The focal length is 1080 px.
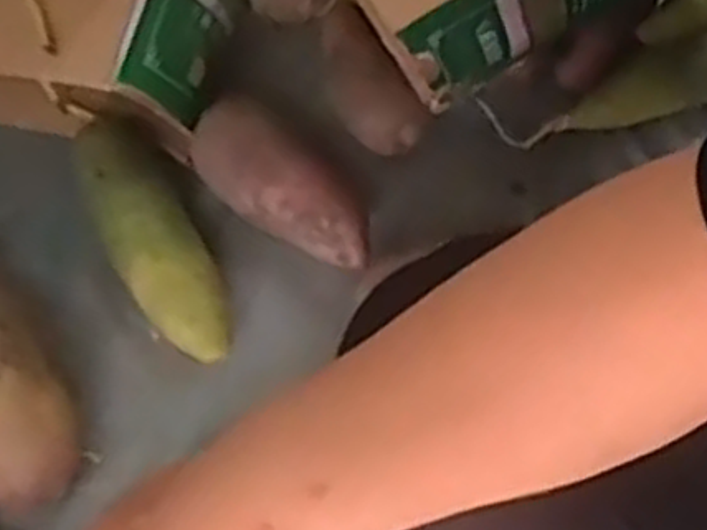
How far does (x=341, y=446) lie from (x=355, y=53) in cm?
58.2

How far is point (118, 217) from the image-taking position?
0.855 meters

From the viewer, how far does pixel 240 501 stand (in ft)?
1.080

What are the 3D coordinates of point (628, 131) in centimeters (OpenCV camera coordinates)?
(21.8, -10.6, 84.1)

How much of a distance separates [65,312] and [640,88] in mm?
469

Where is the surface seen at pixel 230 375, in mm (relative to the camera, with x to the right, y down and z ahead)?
(-78, 74, 824)

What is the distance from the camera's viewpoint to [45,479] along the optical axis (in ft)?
2.664

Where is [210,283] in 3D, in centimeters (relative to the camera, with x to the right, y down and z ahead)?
(-9.5, 1.0, 84.8)

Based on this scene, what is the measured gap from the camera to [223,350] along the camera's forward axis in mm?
830

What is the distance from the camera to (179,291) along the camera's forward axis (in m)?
0.825

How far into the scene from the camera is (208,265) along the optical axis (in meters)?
0.863

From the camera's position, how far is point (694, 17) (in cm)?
83.8

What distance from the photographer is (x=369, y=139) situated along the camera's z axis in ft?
2.796

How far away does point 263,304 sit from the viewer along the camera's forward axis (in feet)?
2.784
